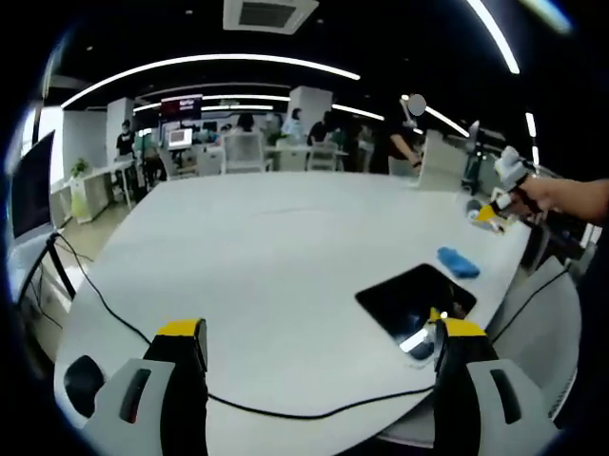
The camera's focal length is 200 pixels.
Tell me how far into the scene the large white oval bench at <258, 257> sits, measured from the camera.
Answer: 15.2 in
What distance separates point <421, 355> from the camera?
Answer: 8.1 in
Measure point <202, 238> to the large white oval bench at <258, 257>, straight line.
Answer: 6.4 in
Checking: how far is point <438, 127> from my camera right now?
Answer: 129.2 in
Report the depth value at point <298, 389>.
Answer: 6.8 in
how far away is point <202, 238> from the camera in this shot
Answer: 16.7 in
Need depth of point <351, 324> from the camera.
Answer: 10.4 in
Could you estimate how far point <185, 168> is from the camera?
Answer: 94.6 in
